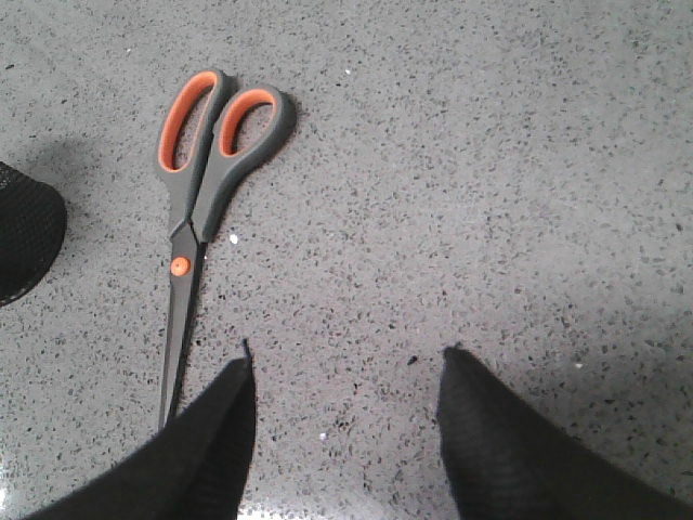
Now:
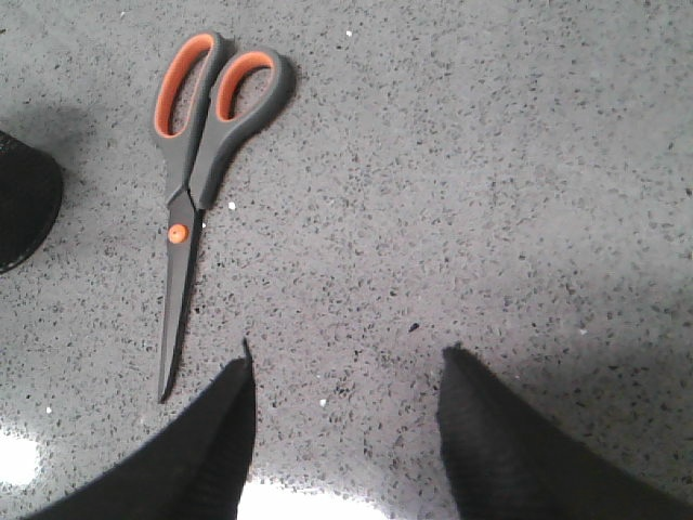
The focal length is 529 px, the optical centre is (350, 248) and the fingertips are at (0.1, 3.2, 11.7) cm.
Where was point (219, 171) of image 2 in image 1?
[221, 204]
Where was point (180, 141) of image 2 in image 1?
[183, 175]
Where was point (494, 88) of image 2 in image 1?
[488, 125]
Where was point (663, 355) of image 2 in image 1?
[657, 389]
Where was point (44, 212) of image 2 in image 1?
[48, 244]
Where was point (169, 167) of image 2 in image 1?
[172, 200]
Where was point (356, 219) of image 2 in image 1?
[355, 252]
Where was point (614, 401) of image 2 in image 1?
[610, 435]
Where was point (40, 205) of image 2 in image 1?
[44, 237]
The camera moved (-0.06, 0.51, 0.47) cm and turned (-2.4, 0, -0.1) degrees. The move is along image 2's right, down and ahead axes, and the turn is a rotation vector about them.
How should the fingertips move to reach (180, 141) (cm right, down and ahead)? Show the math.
Same point in image 1: (183, 175)
Lens distortion: small
Corrected for the turn = (183, 175) rotated by (2.4, 0, 0.1) degrees = (182, 152)
Parallax in y = 152 - 141 = 11 px
Pixels from centre = 152 - 248 = -96 px
Depth = (focal length × move down - pixels from centre × move ahead) / parallax = (529 × 0.51 - (-96) × 0.47) / 11 = (269.79 - (-45.12)) / 11 = 314.91 / 11 = 28.6 cm
Right of the camera = (x - centre x) × depth / focal length = (180 - 350) × 28.6 / 529 = -9.2 cm
Down from the camera = (y - centre y) × depth / focal length = (141 - 248) × 28.6 / 529 = -5.8 cm
Offset = (right, down, depth) - fingertips = (-9.2, -5.8, 28.6) - (0.1, 3.2, 11.7) = (-9.3, -9.0, 16.9) cm
Is that point where the fingertips would close? no
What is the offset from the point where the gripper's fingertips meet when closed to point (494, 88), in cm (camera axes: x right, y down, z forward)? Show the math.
Same point in image 1: (488, 125)
Lens distortion: small
Corrected for the turn = (488, 125) rotated by (2.4, 0, 0.1) degrees = (490, 102)
Parallax in y = 102 - 88 = 14 px
Pixels from centre = 102 - 248 = -146 px
Depth = (focal length × move down - pixels from centre × move ahead) / parallax = (529 × 0.51 - (-146) × 0.47) / 14 = (269.79 - (-68.62)) / 14 = 338.41 / 14 = 24.2 cm
Right of the camera = (x - centre x) × depth / focal length = (494 - 350) × 24.2 / 529 = 6.6 cm
Down from the camera = (y - centre y) × depth / focal length = (88 - 248) × 24.2 / 529 = -7.3 cm
Offset = (right, down, depth) - fingertips = (6.6, -7.3, 24.2) - (0.1, 3.2, 11.7) = (6.5, -10.5, 12.5) cm
Is that point where the fingertips would close? no
